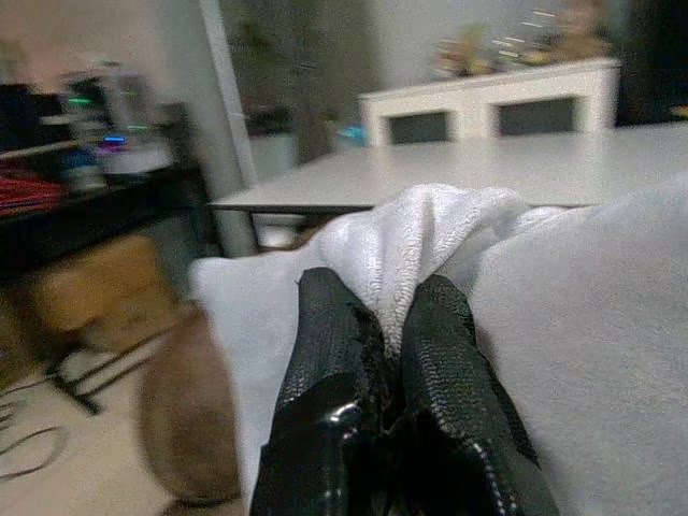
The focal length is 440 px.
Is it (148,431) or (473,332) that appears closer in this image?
(473,332)

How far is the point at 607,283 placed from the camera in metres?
0.076

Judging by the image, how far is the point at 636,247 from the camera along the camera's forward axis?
74 mm

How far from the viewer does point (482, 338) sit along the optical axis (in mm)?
84

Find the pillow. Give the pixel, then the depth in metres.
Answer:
(429,226), 0.091 metres

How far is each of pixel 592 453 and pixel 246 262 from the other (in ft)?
0.358

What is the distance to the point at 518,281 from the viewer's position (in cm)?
8.6

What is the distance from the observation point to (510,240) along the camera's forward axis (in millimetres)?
94

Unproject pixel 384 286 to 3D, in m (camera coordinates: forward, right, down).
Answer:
(0.079, 0.007, 0.006)

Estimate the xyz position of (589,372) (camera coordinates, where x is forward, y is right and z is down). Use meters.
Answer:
(0.072, 0.041, 0.020)

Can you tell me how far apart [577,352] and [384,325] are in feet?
0.110

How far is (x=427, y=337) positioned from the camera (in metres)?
0.067

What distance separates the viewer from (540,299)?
3.21 inches

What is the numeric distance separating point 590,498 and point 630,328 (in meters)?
0.027

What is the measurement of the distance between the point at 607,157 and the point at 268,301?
3.114ft

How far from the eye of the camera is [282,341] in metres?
0.114

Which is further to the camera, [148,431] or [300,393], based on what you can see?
[148,431]

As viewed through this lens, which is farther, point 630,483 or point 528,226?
point 528,226
